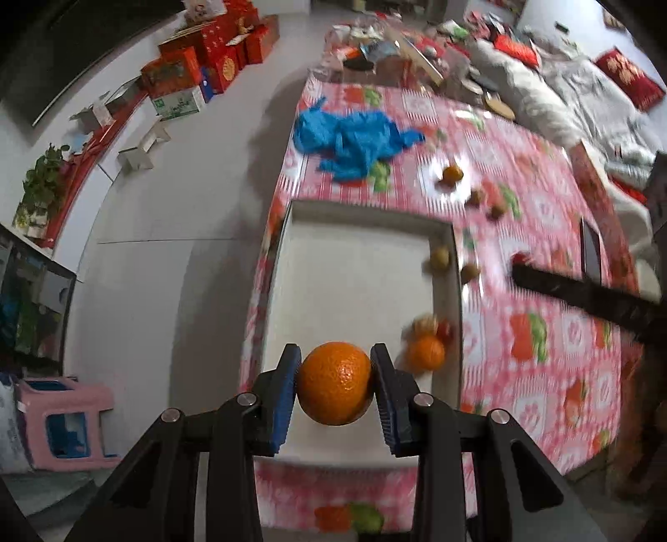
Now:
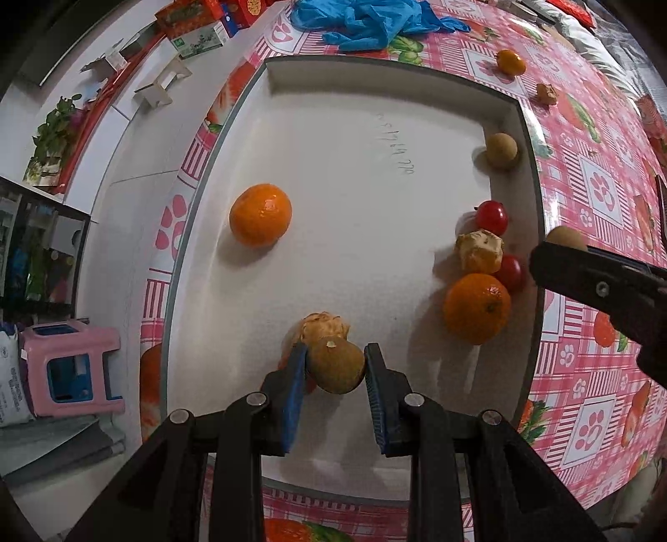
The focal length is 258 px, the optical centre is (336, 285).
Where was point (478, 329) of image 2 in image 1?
[426, 368]
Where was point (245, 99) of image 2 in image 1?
[280, 233]
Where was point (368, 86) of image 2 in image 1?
[356, 219]
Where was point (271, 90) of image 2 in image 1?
[290, 219]
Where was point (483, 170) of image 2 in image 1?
[428, 275]
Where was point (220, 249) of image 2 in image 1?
[274, 336]
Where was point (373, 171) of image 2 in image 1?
[363, 285]
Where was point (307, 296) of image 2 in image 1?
hidden
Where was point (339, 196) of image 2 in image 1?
[345, 302]
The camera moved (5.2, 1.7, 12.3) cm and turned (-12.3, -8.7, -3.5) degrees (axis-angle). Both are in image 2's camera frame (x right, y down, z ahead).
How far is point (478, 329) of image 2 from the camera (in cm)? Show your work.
Match in image 1: (426, 368)
Lens distortion: too large to triangulate
Estimated depth: about 11.5 cm
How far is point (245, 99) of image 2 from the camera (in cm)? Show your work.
Match in image 1: (280, 233)
Lens distortion: too large to triangulate
Estimated depth: about 14.3 cm
